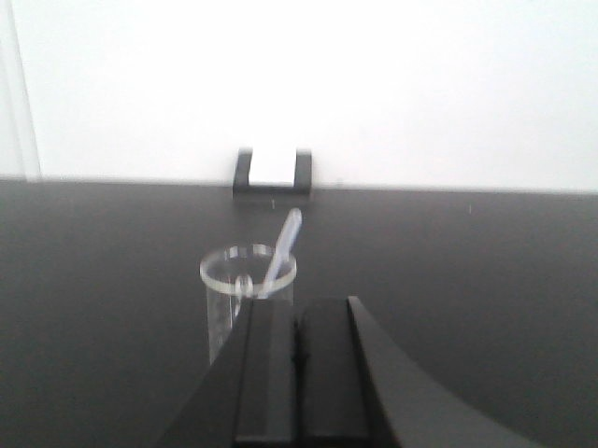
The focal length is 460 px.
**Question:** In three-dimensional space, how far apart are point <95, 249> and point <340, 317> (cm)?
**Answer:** 59.5 cm

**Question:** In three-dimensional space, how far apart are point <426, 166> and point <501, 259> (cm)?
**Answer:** 34.1 cm

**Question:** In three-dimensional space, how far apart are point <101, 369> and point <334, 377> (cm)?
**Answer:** 36.6 cm

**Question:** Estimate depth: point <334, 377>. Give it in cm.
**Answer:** 8.9 cm

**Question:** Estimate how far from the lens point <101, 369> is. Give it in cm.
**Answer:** 39.3 cm

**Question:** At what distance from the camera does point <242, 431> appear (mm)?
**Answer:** 70 mm

